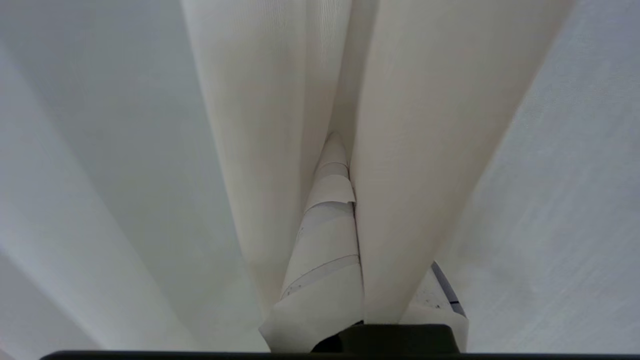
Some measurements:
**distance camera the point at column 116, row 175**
About 18.7cm from the camera.

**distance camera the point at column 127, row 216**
About 19.7cm from the camera.

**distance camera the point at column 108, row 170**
About 18.5cm from the camera.

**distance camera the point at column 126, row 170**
About 18.4cm from the camera.

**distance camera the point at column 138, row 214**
About 19.5cm from the camera.

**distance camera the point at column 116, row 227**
About 20.0cm from the camera.

